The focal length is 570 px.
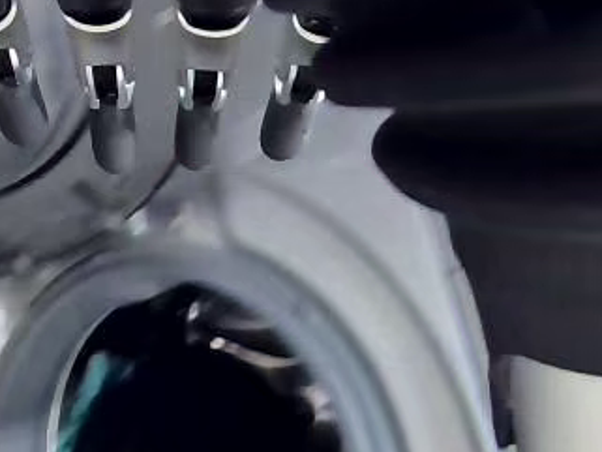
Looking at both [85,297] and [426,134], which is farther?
[85,297]

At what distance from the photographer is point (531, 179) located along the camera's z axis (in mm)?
67

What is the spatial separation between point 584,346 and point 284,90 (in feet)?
0.27

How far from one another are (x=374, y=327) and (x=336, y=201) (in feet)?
0.24

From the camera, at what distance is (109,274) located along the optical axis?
400 mm

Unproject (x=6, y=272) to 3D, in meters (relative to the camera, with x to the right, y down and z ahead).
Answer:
(-0.213, 0.034, 0.385)

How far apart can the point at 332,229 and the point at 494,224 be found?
0.26m

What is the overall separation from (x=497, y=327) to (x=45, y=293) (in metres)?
0.39

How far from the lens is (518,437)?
118 mm

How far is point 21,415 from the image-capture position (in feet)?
1.40

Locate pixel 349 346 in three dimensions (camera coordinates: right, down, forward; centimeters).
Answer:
(2.6, 6.6, 31.9)

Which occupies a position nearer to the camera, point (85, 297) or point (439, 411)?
point (439, 411)

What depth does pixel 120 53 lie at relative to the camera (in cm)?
13.6

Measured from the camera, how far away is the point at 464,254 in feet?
0.27

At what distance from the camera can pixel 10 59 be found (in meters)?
0.12

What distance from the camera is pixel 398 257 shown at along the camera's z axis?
0.31 m

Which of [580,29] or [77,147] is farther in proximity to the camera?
[77,147]
